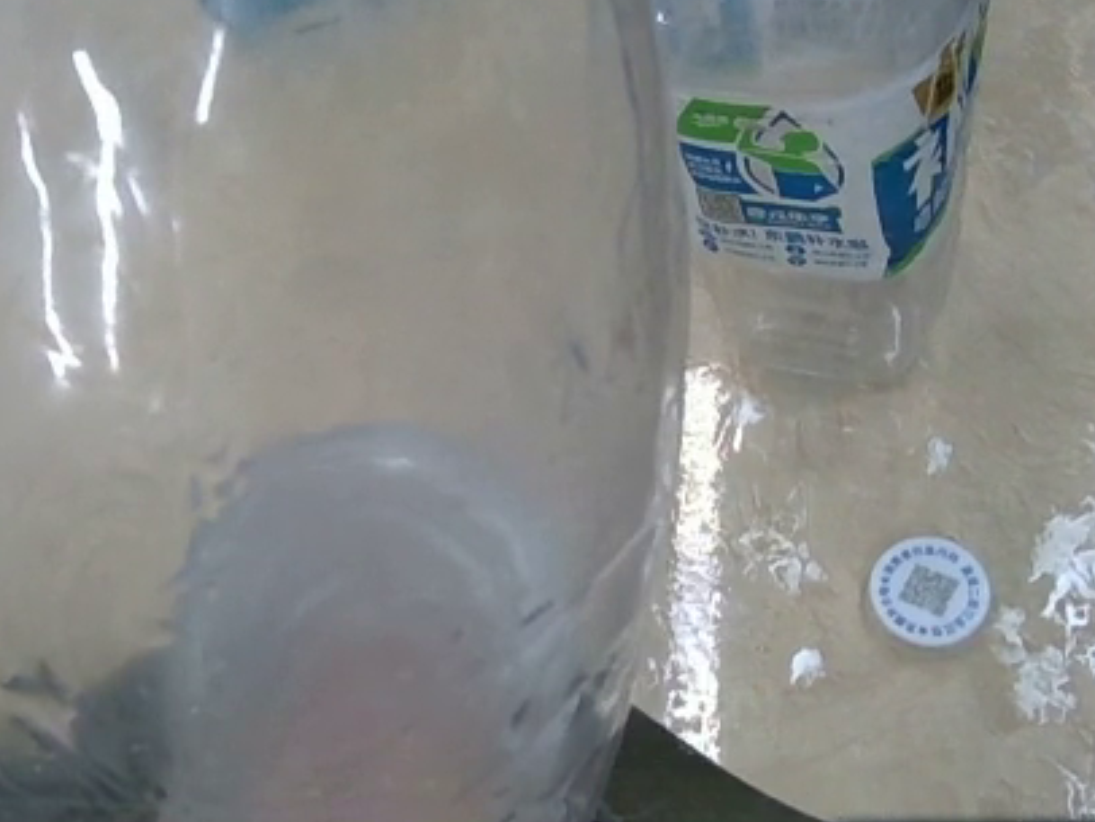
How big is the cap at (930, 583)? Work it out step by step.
Physical size ~ 2.9 cm
Edge pixels: (930, 537), (930, 648)
Apparent size = 648 - 537 = 111 px
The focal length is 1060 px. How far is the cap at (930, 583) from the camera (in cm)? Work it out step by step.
Depth = focal length * physical size / apparent size = 1060 * 2.9 / 111 = 27.7 cm
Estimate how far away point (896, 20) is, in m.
0.18
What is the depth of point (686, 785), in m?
0.08
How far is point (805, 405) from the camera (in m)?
0.31
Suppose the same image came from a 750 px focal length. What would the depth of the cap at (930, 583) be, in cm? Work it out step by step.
Depth = focal length * physical size / apparent size = 750 * 2.9 / 111 = 19.6 cm
